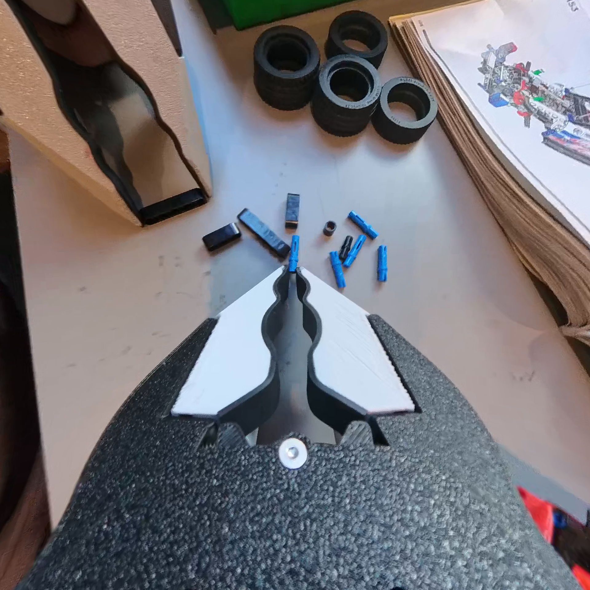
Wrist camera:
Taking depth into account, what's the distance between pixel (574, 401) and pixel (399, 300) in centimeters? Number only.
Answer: 12.7
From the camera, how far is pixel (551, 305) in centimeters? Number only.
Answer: 16.7
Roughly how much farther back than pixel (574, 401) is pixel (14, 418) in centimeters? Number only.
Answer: 2.6
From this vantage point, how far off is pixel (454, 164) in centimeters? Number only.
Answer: 18.1
